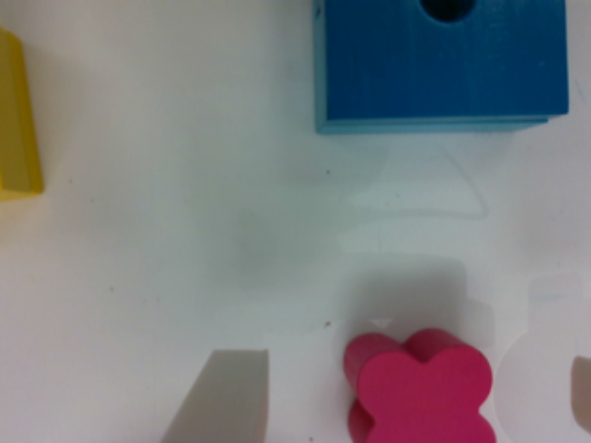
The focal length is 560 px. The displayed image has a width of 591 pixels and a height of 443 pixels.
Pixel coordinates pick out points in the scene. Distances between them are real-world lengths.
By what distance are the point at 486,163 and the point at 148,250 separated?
108mm

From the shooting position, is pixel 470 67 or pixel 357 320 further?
pixel 357 320

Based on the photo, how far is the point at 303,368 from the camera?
175 mm

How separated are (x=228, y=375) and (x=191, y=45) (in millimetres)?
102

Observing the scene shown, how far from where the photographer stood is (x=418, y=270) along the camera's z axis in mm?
178

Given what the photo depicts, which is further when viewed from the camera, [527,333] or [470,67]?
[527,333]

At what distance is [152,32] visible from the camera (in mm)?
171

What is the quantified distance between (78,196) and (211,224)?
40 millimetres

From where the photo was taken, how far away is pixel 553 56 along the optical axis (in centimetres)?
15.2

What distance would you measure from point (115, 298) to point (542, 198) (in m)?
0.136

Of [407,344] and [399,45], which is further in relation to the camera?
[407,344]

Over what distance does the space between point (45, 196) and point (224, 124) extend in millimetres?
57

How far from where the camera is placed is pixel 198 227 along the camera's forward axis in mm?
172

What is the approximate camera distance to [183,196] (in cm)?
17.2

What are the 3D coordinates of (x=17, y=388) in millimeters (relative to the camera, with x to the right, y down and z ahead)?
(-82, 50, 168)

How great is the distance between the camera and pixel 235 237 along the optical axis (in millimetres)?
173

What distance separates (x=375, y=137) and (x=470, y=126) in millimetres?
28

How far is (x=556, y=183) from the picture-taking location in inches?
7.14

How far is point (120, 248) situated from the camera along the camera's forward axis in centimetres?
17.0

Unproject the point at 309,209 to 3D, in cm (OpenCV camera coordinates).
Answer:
(0.4, -0.3, 17.5)

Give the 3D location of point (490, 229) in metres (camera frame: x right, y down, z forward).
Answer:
(0.061, 0.003, 0.180)
